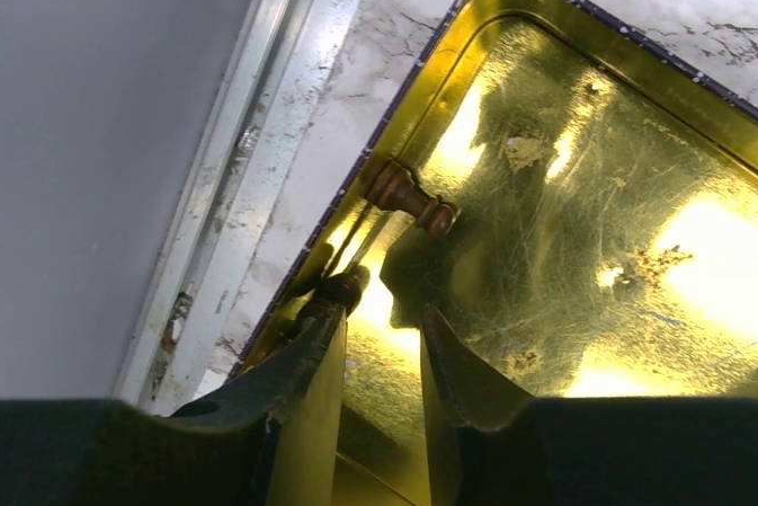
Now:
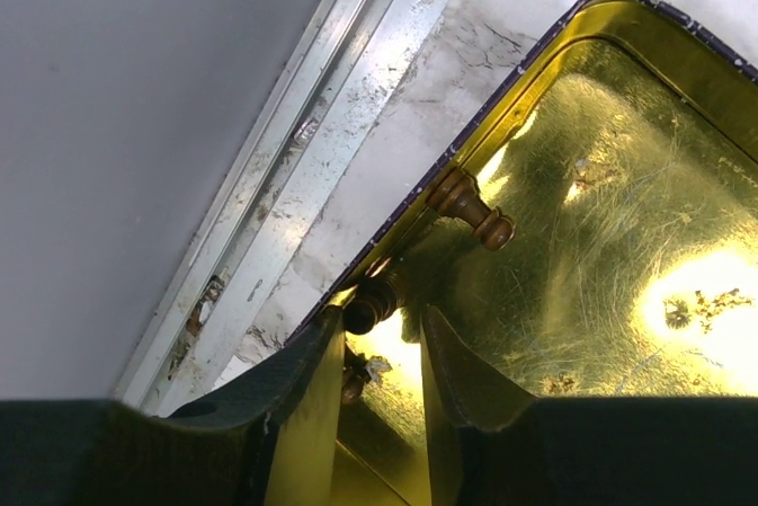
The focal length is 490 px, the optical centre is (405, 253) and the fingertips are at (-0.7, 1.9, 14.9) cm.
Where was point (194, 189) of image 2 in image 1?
[148, 210]
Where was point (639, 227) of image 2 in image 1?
[576, 197]
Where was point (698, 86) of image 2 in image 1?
[610, 52]
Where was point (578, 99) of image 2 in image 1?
[500, 78]
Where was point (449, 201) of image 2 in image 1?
[387, 194]
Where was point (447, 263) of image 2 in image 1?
[399, 255]
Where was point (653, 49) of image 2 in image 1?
[560, 21]
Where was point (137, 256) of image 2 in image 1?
[101, 283]
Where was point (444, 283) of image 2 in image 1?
[399, 275]
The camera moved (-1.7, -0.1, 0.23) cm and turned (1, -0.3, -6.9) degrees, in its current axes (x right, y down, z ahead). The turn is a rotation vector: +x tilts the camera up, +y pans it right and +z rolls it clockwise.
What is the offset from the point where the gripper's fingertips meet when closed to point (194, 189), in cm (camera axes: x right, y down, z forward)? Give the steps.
Match in image 1: (148, 210)
Lens distortion: small
Corrected for the turn = (148, 210) rotated by (-1, 0.3, 6.9) degrees = (158, 188)
Shift in x = 158 - 194 = -36 px
Pixels from centre = 158 - 405 = -247 px
Depth = (focal length * move right - pixels from centre * move ahead) / shift = (490 * (-1.7) - (-247) * 0.23) / (-36) = (-833 - (-56.81)) / (-36) = -776.19 / (-36) = 21.6 cm
Right of the camera = (x - centre x) * depth / focal length = (194 - 405) * 21.6 / 490 = -9.3 cm
Down from the camera = (y - centre y) * depth / focal length = (189 - 253) * 21.6 / 490 = -2.8 cm
Offset = (right, down, depth) - fingertips = (-9.3, -2.8, 21.6) - (-0.7, 1.9, 14.9) = (-8.6, -4.7, 6.7) cm
Between the fingers? no
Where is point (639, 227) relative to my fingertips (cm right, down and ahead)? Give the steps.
Match in image 1: (576, 197)
Lens distortion: small
Corrected for the turn = (576, 197) rotated by (-1, 0.3, 6.9) degrees = (584, 227)
Shift in x = 584 - 639 = -55 px
Pixels from centre = 584 - 405 = 179 px
Depth = (focal length * move right - pixels from centre * move ahead) / shift = (490 * (-1.7) - 179 * 0.23) / (-55) = (-833 - 41.17) / (-55) = -874.17 / (-55) = 15.9 cm
Right of the camera = (x - centre x) * depth / focal length = (639 - 405) * 15.9 / 490 = 7.6 cm
Down from the camera = (y - centre y) * depth / focal length = (227 - 253) * 15.9 / 490 = -0.8 cm
Offset = (right, down, depth) - fingertips = (7.6, -0.8, 15.9) - (-0.7, 1.9, 14.9) = (8.3, -2.7, 1.0) cm
Between the fingers? no
